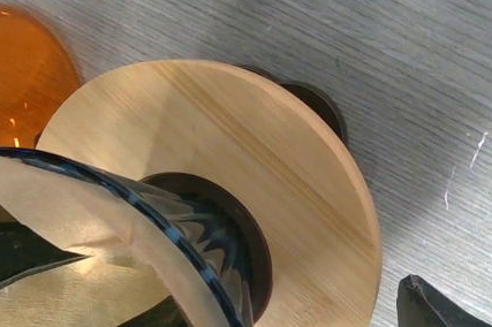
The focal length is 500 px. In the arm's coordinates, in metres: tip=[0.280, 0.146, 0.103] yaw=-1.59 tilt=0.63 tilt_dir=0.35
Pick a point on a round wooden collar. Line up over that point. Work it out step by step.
Round wooden collar: pixel (196, 118)
Where the gripper would land: (311, 285)
Offset right in the picture ≈ -0.032 m
Offset up in the picture ≈ 0.048 m
Picture right, in the arm's axes = (cos(yaw), sin(yaw)) = (cos(-1.59), sin(-1.59)) = (-0.019, -1.000)
Picture up, in the arm's axes = (-sin(yaw), cos(yaw)) = (1.000, -0.019)
Move = offset right · picture right + offset up · picture up = -0.032 · (-0.019, -1.000) + 0.048 · (1.000, -0.019) = (0.049, 0.031) m
New position = tip + move = (0.280, 0.146) + (0.049, 0.031) = (0.329, 0.177) m
Distance to move = √(0.049² + 0.031²) = 0.058 m
Lined up already (within 0.02 m)? 0.058 ≥ 0.02, so no
